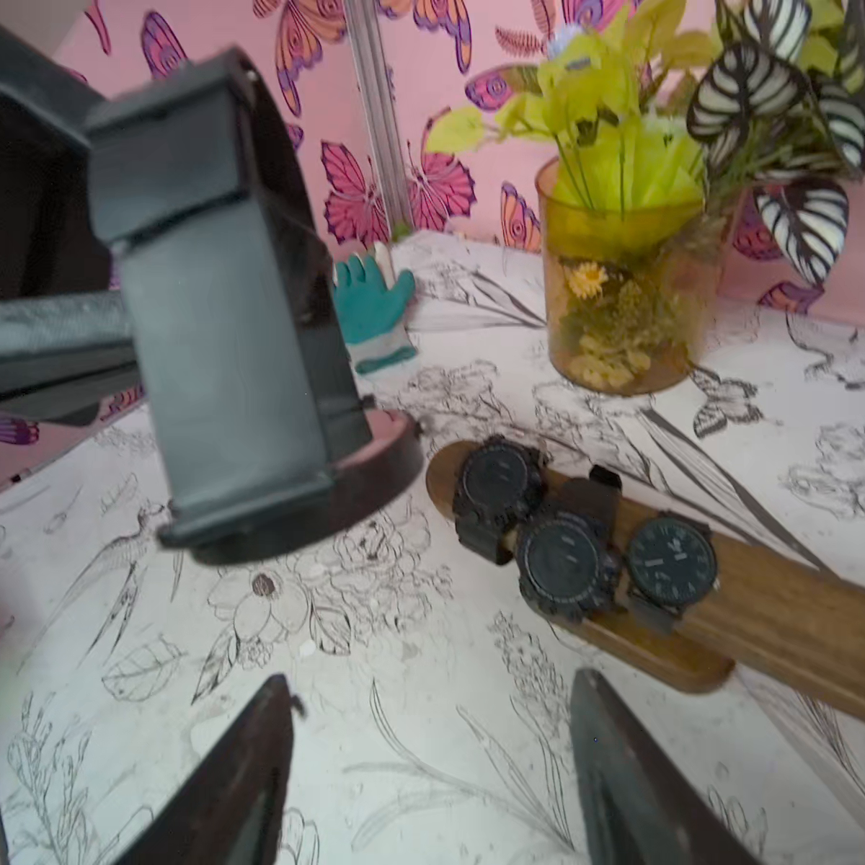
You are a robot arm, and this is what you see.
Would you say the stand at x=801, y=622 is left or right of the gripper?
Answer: right
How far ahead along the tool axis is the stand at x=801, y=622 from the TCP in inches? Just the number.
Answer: 3.7
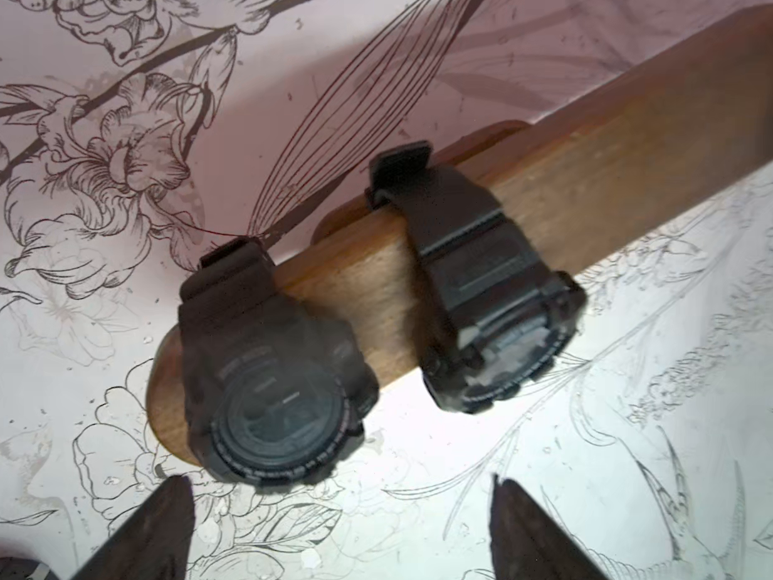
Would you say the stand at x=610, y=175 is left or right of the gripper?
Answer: right
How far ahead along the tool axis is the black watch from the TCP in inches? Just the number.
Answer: 0.7
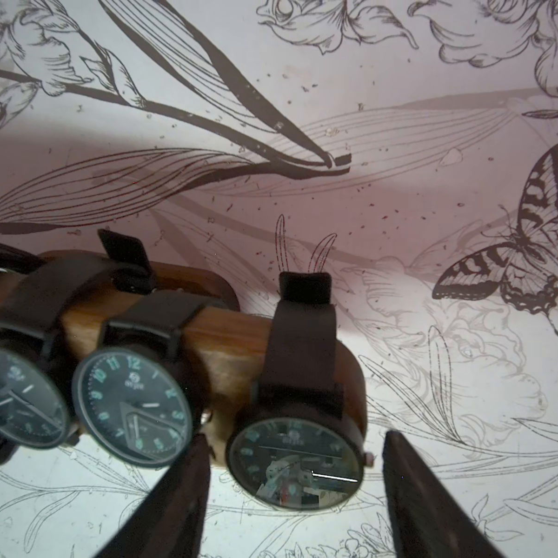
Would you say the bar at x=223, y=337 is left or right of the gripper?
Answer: left
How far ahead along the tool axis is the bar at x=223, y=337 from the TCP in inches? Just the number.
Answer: 0.5
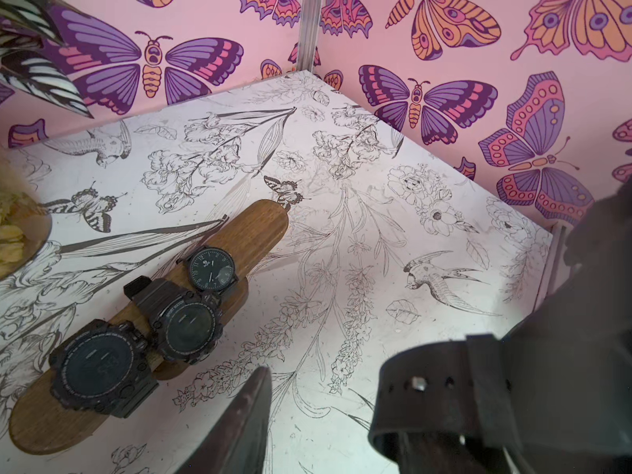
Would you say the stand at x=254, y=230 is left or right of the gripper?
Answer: left
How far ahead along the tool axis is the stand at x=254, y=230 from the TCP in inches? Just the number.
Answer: 7.9
